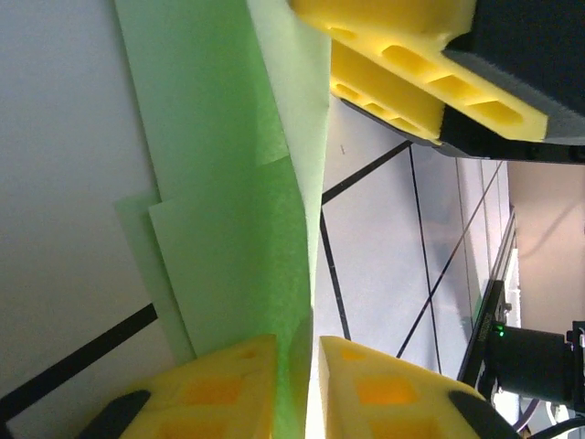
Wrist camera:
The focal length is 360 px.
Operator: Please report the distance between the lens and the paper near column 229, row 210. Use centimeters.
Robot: 8.9
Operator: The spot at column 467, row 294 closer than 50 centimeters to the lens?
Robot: yes
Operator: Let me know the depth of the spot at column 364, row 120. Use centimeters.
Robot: 15.9
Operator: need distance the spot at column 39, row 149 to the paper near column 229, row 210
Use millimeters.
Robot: 41
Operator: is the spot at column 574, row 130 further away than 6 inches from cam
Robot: no
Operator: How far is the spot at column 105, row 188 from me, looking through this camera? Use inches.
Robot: 2.8
